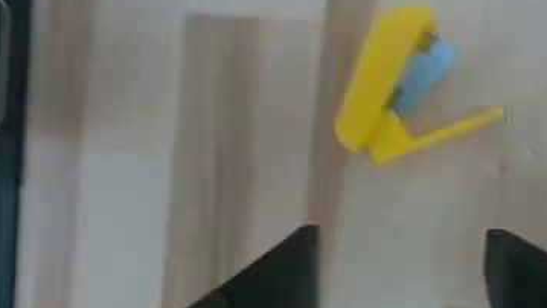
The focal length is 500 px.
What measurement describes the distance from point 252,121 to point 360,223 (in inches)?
1.72

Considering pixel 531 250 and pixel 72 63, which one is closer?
pixel 531 250

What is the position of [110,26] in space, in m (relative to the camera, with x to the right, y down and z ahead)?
(-0.049, -0.039, 0.165)

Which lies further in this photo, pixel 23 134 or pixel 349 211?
pixel 23 134

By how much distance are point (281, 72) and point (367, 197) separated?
44mm

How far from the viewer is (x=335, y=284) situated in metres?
0.14

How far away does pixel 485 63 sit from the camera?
12.5 centimetres

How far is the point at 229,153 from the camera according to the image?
0.503ft

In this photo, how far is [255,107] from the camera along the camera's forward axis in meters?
0.15

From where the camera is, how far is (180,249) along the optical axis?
0.16 m

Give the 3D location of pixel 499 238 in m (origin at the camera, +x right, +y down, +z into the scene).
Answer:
(0.046, 0.017, 0.094)

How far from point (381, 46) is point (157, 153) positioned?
79 mm

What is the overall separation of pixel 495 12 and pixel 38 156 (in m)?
0.15

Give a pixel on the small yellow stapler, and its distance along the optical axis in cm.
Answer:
(395, 86), 11.8 cm

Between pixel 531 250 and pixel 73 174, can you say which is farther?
pixel 73 174

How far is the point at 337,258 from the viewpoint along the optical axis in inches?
5.63

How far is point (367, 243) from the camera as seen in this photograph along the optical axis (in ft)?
0.46

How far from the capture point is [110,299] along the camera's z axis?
0.564 ft
